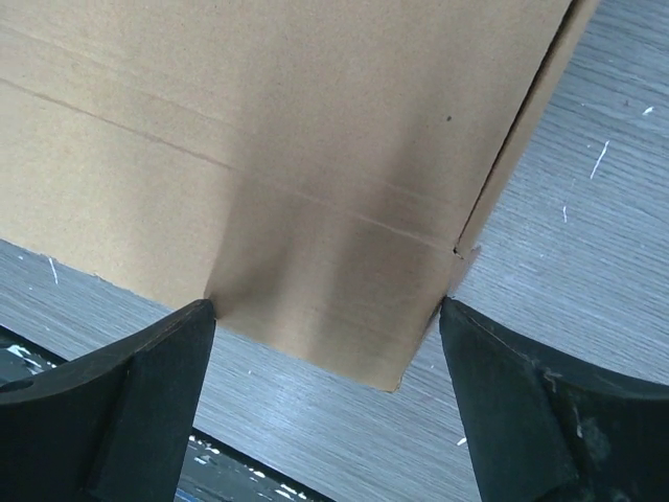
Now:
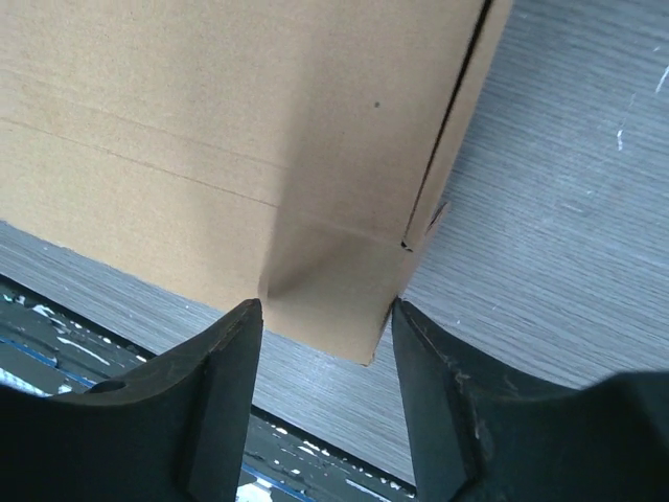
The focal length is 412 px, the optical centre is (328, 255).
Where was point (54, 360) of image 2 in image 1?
hidden
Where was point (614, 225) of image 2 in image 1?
[564, 282]
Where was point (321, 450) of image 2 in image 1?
[298, 493]
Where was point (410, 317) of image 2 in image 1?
on the gripper
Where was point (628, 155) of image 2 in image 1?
[573, 225]
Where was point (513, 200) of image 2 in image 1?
[480, 258]
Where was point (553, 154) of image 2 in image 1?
[513, 221]
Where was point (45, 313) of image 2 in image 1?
[20, 353]
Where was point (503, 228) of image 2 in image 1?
[472, 282]
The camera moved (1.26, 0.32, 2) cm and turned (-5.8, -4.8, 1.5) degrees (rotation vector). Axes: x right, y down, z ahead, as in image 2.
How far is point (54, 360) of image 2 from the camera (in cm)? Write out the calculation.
In image 1: hidden, so can't triangulate
Estimated depth ≈ 34.1 cm
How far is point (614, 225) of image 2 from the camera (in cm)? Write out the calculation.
In image 1: (564, 282)
Lens distortion: small
With the camera's turn undone = (564, 282) rotated by (5.8, 4.8, -1.5) degrees = (612, 234)
Disparity in y = 234 − 225 = 9 px, too small to triangulate
Estimated depth ≈ 17.0 cm
